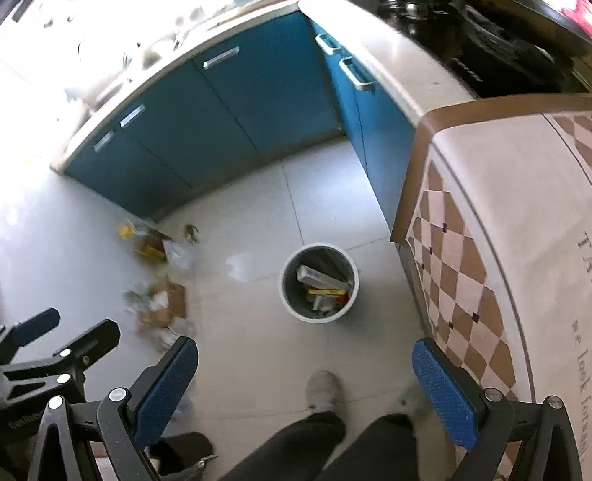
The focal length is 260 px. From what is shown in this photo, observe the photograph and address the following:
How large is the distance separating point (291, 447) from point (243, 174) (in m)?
1.249

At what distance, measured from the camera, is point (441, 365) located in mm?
81

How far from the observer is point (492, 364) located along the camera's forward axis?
7.80 inches

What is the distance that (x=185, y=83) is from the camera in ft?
2.480

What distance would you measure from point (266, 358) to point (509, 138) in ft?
3.492

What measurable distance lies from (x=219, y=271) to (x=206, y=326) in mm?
273

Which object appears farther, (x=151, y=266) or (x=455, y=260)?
(x=151, y=266)

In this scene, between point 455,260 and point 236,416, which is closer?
point 455,260

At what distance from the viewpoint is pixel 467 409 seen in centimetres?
5.6

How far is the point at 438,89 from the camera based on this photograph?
0.280 metres

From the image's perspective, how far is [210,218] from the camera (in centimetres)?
134.7

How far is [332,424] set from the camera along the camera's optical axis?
0.685 metres

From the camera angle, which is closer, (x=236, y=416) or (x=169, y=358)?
(x=169, y=358)

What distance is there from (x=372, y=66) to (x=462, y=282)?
36.0 cm

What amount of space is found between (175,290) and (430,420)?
1270 mm

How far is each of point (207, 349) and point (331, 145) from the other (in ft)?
3.864

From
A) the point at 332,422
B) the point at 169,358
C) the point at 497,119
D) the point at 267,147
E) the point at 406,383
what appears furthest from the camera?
the point at 267,147

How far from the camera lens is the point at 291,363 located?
95.3 cm

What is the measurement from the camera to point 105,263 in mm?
1000

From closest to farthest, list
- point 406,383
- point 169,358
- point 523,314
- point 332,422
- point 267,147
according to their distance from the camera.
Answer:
point 169,358
point 523,314
point 332,422
point 406,383
point 267,147

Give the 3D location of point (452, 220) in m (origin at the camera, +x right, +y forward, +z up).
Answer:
(0.184, 0.266, 0.027)

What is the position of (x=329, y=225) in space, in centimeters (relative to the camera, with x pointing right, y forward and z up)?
(14.3, 111.3, 6.7)

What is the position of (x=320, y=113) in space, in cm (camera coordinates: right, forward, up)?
(10.5, 107.5, 58.0)
